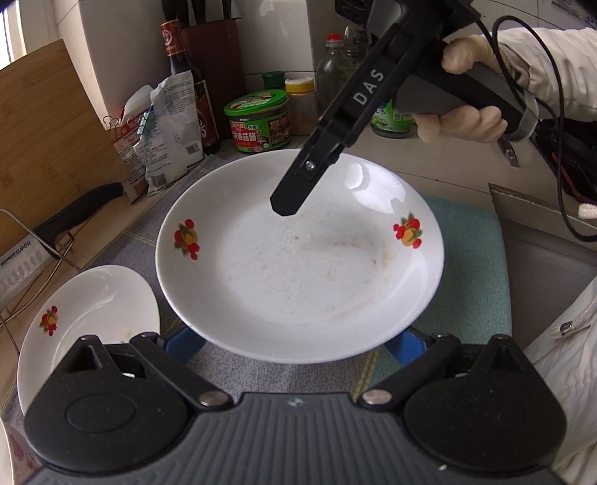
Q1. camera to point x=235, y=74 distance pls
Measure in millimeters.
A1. About 427 millimeters.

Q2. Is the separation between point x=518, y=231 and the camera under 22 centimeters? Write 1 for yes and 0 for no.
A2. 0

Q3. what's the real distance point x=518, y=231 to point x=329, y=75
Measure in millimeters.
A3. About 402 millimeters.

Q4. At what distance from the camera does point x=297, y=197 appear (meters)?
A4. About 0.145 meters.

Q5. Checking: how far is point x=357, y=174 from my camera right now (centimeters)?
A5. About 19.9 centimeters.

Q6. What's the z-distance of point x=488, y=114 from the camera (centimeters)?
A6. About 14.1 centimeters.

